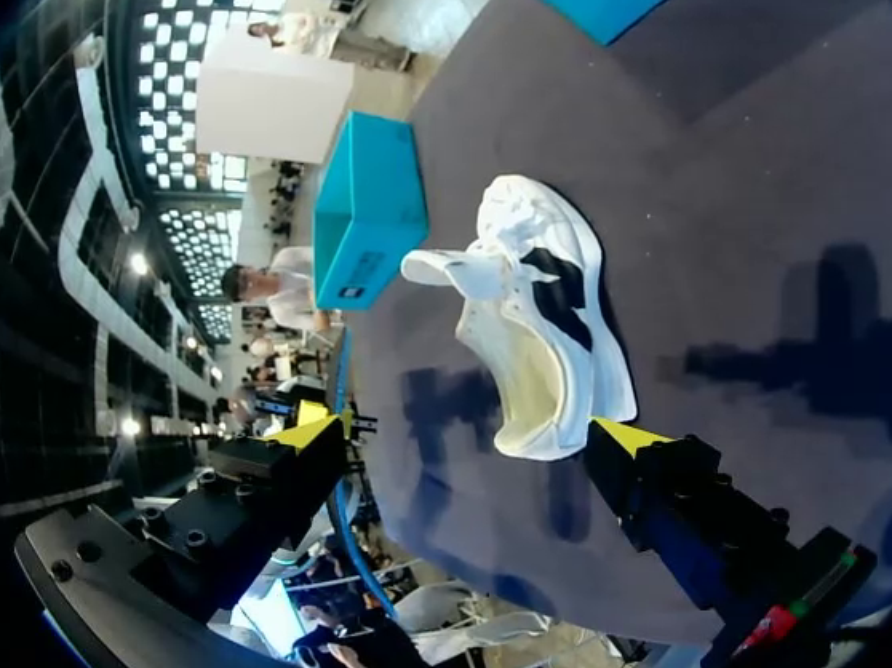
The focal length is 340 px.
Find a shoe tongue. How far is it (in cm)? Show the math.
Position in the image: (470, 274)
Opposite edges: (401, 263), (502, 281)
Apparent size = √((502 − 401)² + (281 − 263)²) = 103 px
Physical size ≈ 7.8 cm
Depth = focal length × physical size / apparent size = 340 × 7.8 / 103 = 25.7 cm
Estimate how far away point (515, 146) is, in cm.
39.8
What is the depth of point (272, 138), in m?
4.635
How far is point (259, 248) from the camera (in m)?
6.411
